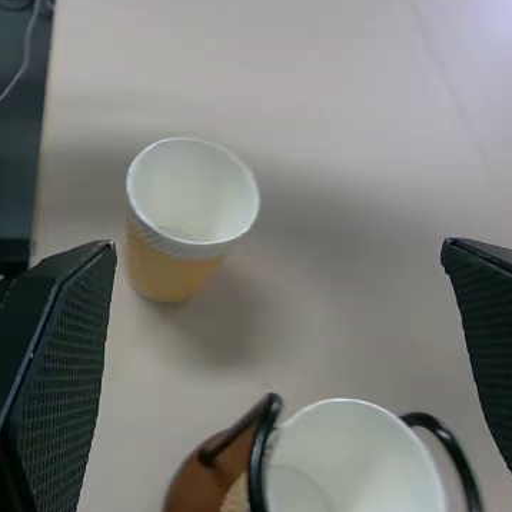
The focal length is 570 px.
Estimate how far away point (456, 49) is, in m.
0.626
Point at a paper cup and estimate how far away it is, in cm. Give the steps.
Pixel: (190, 190)
Endpoints: (193, 139), (193, 295)
Span in the image = 295 − 139 = 156 px
Physical span ≈ 9.4 cm
Depth = focal length × physical span ÷ span in the image = 570 × 9.4 ÷ 156 = 34.3 cm
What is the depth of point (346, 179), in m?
0.460
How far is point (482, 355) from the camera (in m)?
0.091
